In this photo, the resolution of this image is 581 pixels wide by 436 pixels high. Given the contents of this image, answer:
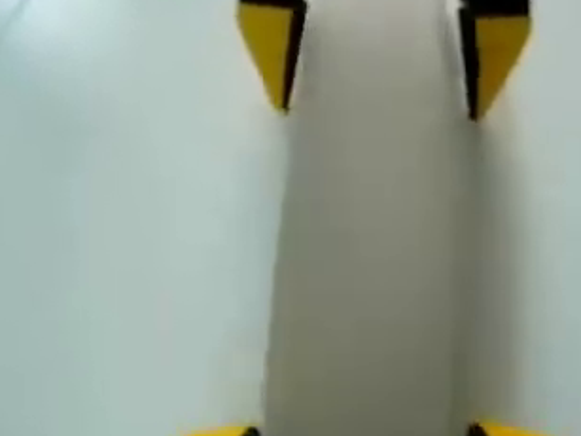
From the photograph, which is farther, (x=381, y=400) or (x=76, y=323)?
(x=76, y=323)

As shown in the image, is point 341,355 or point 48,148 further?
point 48,148

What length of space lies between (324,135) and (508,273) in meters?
0.079

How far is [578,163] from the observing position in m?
0.133

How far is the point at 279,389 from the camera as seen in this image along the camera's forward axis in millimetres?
97

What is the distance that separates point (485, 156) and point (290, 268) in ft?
0.296

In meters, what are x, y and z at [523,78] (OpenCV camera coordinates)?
(0.103, -0.067, 0.152)

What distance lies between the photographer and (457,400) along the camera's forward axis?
0.290 feet

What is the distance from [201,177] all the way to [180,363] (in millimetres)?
72

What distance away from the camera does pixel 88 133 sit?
0.595ft

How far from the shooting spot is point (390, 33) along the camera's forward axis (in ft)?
0.428

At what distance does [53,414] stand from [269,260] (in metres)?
0.118

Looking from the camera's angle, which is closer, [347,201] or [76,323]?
[347,201]

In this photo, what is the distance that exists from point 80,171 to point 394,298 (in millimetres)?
156

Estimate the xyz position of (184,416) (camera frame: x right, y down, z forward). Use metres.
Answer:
(-0.040, 0.068, 0.125)

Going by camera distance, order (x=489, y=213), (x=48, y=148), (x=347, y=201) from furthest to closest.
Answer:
(x=48, y=148) → (x=489, y=213) → (x=347, y=201)

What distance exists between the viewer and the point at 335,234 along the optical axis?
0.354ft

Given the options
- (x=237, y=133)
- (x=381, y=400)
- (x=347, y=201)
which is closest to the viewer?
(x=381, y=400)

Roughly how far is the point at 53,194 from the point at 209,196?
0.291 ft

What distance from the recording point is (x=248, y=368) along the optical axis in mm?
128

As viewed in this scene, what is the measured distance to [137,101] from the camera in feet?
0.596

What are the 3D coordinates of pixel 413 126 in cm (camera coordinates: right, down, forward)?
(3.7, -2.9, 11.6)

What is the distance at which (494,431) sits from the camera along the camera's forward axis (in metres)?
0.083
